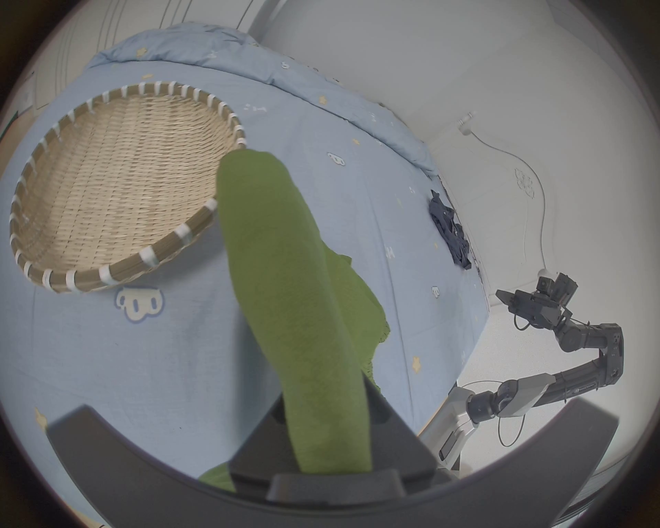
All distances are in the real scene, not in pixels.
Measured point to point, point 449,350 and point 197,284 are 58 centimetres apart.
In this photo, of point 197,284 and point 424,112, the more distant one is point 424,112.
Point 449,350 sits 41 centimetres from the camera.
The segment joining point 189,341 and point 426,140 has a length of 195 centimetres.
